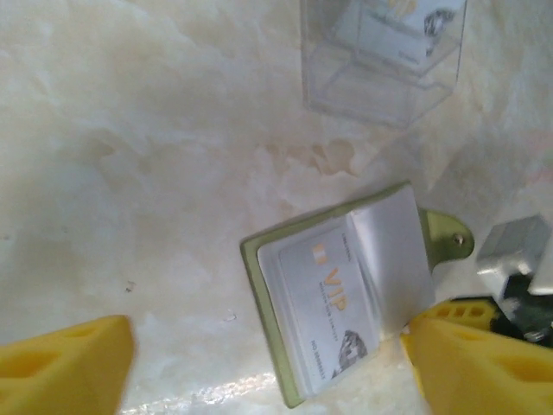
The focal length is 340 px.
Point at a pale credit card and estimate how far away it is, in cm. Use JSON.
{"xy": [323, 278], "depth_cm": 21.0}
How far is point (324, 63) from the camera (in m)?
0.237
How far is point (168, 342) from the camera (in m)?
0.169
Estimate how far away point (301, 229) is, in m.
0.215
